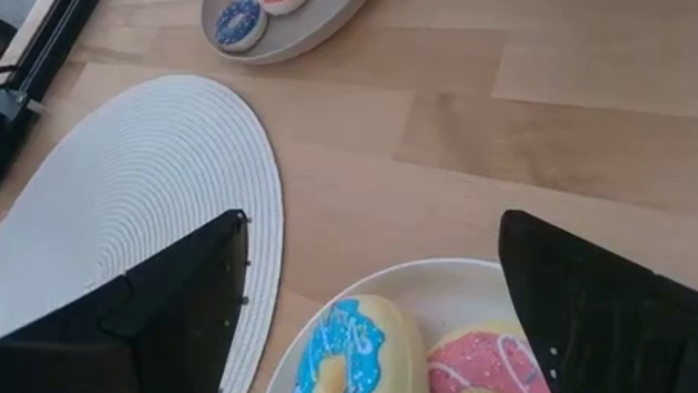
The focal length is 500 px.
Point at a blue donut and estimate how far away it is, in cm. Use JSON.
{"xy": [240, 17], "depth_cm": 42.1}
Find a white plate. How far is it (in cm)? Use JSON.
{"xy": [451, 289], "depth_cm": 23.7}
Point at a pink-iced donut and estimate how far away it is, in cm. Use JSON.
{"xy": [485, 373], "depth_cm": 19.8}
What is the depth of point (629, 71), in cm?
25.2
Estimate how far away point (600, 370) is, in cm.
7.6
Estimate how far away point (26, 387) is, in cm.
3.9
